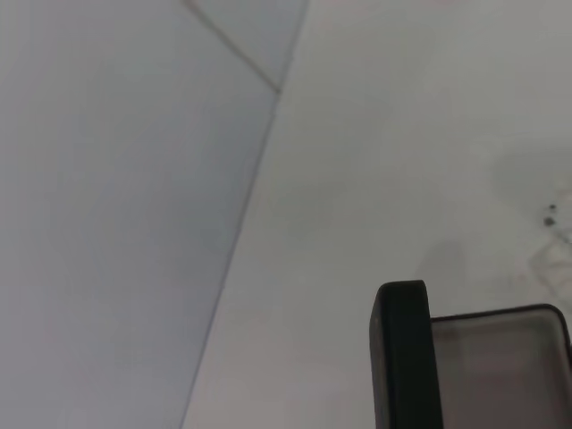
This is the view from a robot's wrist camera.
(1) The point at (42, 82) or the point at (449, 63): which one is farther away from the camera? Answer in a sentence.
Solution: Of the point at (42, 82) and the point at (449, 63), the one farther from the camera is the point at (449, 63).
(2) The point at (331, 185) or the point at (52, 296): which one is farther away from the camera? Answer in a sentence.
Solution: Of the point at (331, 185) and the point at (52, 296), the one farther from the camera is the point at (331, 185).
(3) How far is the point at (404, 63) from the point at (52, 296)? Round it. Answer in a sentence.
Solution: The point at (404, 63) and the point at (52, 296) sit about 31 cm from each other.
